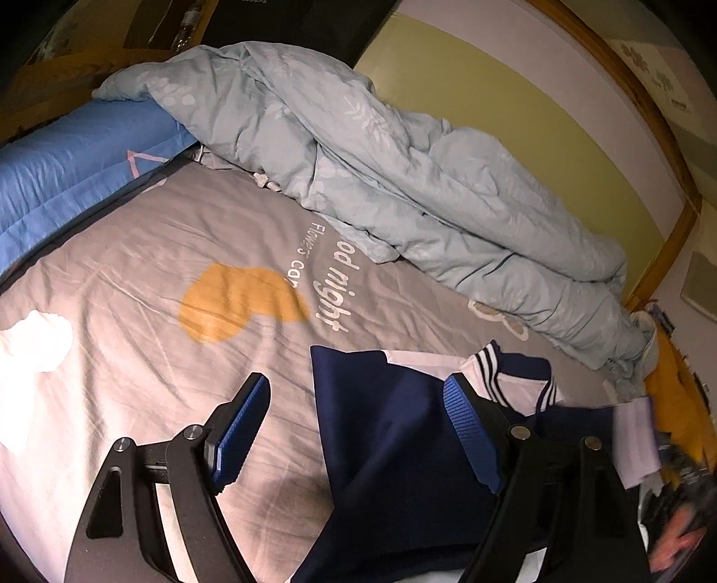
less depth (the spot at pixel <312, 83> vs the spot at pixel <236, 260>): The spot at pixel <236, 260>
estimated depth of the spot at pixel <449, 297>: 0.454 m
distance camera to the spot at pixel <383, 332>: 0.329 m
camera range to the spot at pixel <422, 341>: 0.347 m
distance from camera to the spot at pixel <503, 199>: 0.425 m
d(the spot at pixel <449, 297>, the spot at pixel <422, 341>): 0.142 m
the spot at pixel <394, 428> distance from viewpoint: 0.220 m
